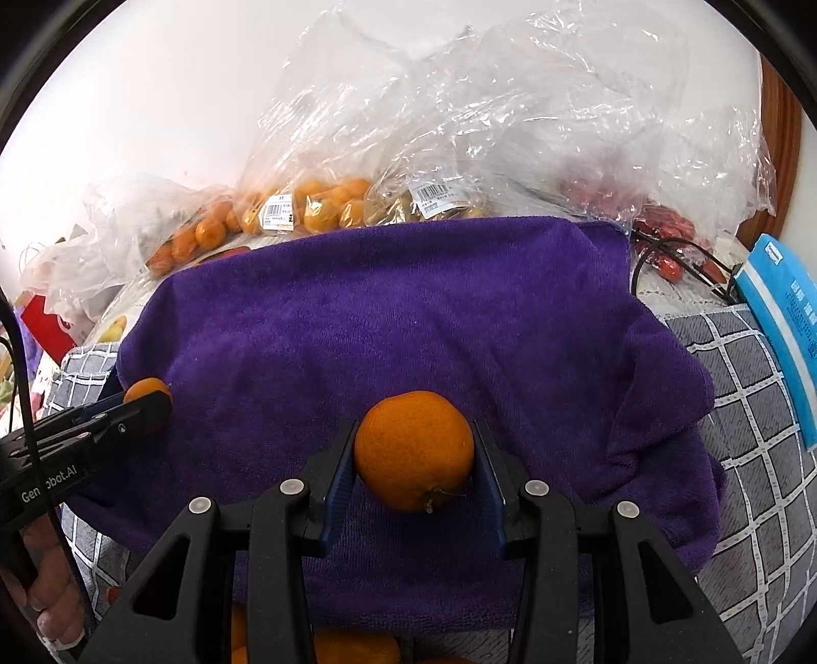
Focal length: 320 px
Coming at the small orange at (211, 234) from the same side as the larger orange at (412, 441): is that the left or right in the camera image? Right
Which of the larger orange at (412, 441) or the small orange at (211, 234) could be slid right, as the camera sees it, without getting any closer to the other? The larger orange
When rendering a z-buffer whose values increase with distance from the camera, which has the larger value, the small orange at (211, 234) or the larger orange at (412, 441)? The small orange
If a function returns true when its first argument is nearer the camera, does `check(the larger orange at (412, 441), the small orange at (211, 234))` return true? Yes
